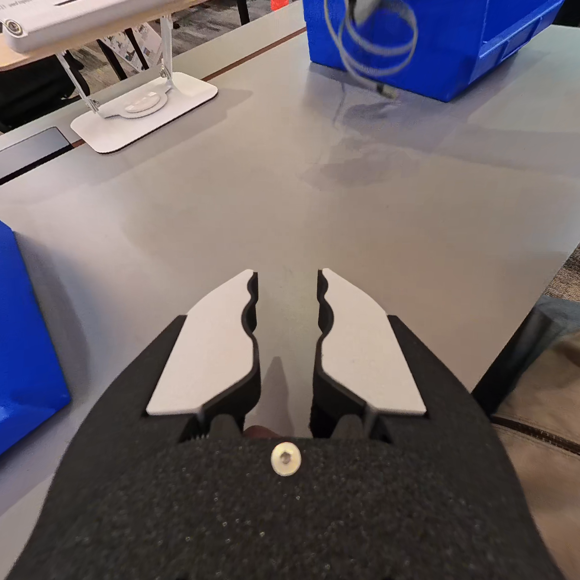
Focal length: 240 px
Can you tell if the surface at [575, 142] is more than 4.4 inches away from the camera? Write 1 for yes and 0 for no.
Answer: 1
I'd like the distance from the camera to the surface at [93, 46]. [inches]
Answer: 120.2 inches.
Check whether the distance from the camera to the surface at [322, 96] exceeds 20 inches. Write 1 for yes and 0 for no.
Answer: 0
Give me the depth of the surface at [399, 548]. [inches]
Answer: 1.5 inches.
